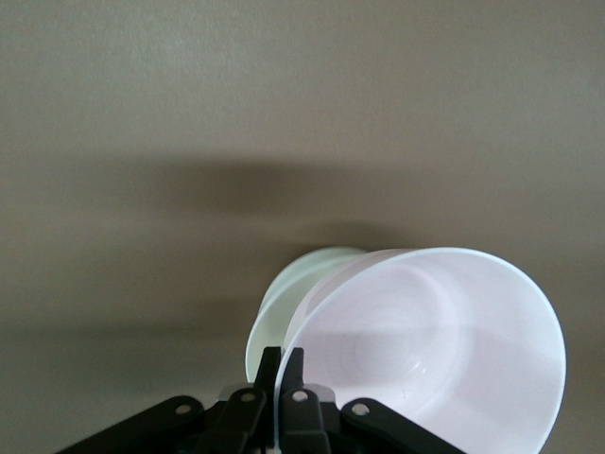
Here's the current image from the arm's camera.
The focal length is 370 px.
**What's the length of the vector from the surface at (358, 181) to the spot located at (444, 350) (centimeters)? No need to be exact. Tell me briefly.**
About 11 centimetres.

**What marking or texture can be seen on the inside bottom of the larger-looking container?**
It has faint circular rings on it.

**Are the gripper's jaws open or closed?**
Nearly closed

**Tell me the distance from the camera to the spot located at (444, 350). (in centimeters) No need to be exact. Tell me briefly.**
Maybe 20 centimetres.

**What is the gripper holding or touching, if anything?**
The rim of a white cup

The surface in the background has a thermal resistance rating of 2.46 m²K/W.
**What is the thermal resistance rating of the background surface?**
2.46 m²K/W

